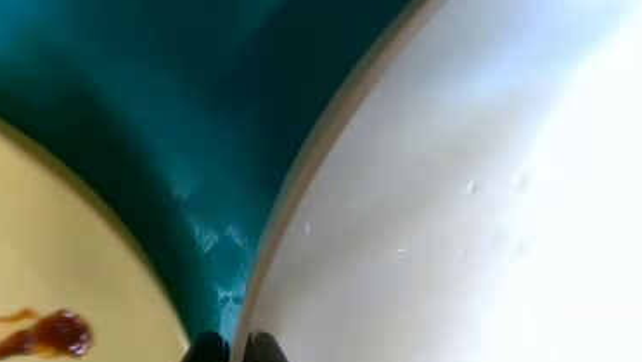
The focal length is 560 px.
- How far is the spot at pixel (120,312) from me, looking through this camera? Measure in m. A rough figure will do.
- around 0.15 m
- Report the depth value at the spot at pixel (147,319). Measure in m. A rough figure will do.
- around 0.15 m
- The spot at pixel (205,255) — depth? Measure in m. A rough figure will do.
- around 0.15 m
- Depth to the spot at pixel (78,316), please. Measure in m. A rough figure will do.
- around 0.15 m
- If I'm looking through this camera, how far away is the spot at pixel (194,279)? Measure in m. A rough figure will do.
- around 0.15 m
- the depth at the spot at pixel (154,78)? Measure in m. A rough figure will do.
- around 0.13 m
